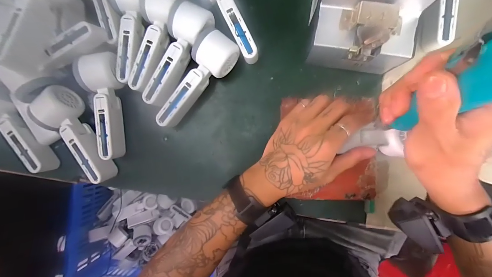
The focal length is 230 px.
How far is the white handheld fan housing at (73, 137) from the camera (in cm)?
35.3
